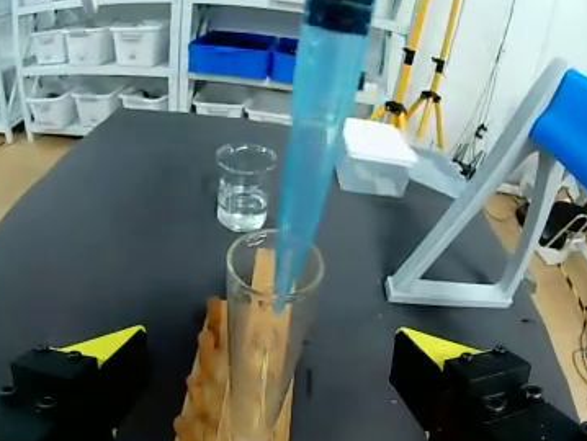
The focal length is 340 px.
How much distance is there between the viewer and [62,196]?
0.38 metres

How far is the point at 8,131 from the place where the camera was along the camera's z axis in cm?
180.0

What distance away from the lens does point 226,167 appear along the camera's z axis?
1.122 ft

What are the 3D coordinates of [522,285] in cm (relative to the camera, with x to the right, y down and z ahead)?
(30.6, 8.7, 38.1)

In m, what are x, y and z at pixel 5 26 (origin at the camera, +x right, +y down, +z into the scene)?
(-2.116, -1.437, 1.571)

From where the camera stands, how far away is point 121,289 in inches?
11.58

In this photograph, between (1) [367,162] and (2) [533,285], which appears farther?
(2) [533,285]

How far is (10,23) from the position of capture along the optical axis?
1.59 meters

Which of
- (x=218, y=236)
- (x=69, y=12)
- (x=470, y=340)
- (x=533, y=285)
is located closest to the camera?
(x=470, y=340)

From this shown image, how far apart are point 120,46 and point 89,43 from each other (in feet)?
0.75

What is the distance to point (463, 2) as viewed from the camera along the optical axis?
1742mm

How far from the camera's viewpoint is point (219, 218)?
1.287ft

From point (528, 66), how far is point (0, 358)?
2965mm

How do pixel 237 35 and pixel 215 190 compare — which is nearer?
pixel 215 190

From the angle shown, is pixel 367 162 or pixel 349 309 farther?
pixel 367 162

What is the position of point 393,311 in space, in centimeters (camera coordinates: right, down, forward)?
(10.0, 9.1, 32.8)

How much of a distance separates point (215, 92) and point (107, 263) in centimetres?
188.8

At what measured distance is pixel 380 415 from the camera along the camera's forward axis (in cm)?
23.8

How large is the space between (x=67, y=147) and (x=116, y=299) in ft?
6.99

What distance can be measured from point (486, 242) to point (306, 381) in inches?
13.53

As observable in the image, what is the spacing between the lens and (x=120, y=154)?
48.1 centimetres

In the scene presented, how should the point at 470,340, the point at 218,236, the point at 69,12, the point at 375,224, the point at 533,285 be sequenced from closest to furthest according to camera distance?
the point at 470,340
the point at 218,236
the point at 375,224
the point at 533,285
the point at 69,12

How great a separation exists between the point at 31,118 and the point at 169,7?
1233 mm
